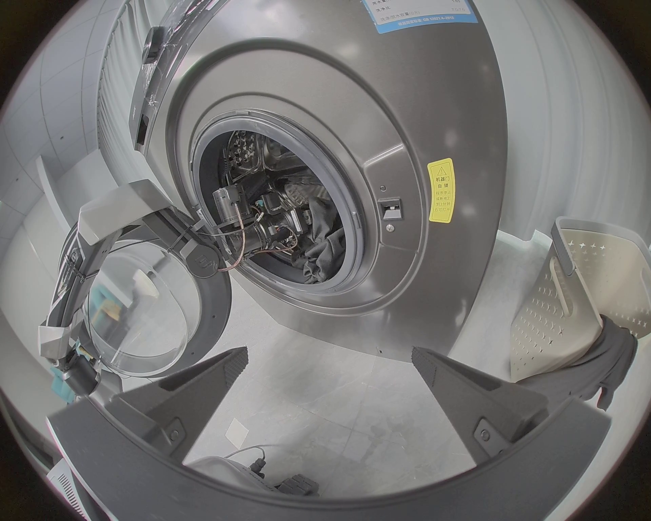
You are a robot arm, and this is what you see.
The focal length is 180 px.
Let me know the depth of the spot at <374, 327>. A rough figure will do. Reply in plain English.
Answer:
Looks like 34 centimeters.
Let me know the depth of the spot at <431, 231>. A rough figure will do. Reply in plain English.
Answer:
Looks like 15 centimeters.
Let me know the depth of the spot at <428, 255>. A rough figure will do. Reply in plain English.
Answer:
Looks like 17 centimeters.
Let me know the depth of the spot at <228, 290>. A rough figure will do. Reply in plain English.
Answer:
Looks like 41 centimeters.
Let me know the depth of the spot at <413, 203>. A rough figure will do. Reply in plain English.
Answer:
Looks like 14 centimeters.
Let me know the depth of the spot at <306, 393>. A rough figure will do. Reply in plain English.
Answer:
Looks like 46 centimeters.
